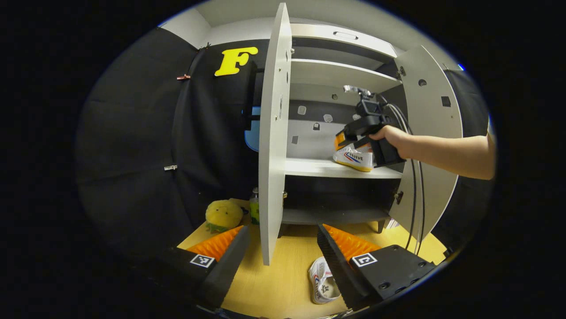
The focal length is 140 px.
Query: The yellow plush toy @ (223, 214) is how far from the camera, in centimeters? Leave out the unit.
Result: 49.5
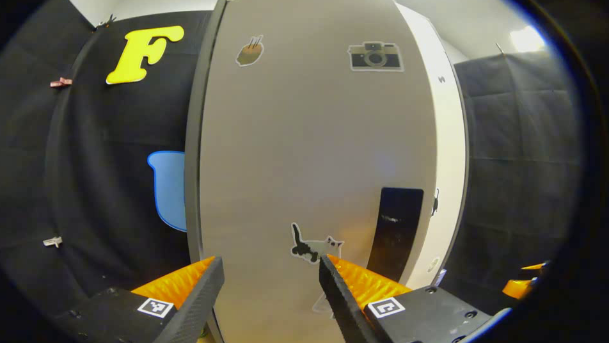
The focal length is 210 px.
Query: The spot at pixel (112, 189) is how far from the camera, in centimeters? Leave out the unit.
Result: 45.8
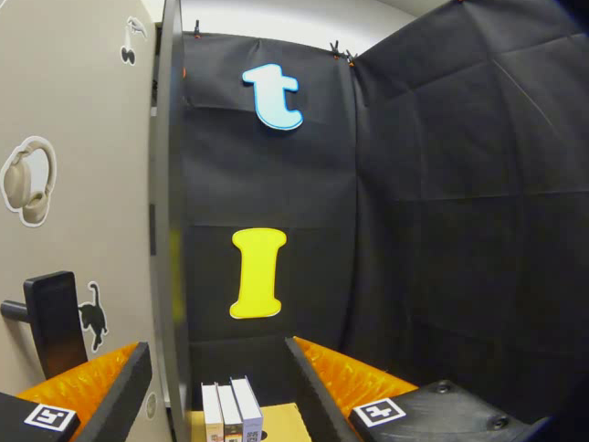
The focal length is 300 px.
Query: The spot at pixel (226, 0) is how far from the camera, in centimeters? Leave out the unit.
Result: 88.8
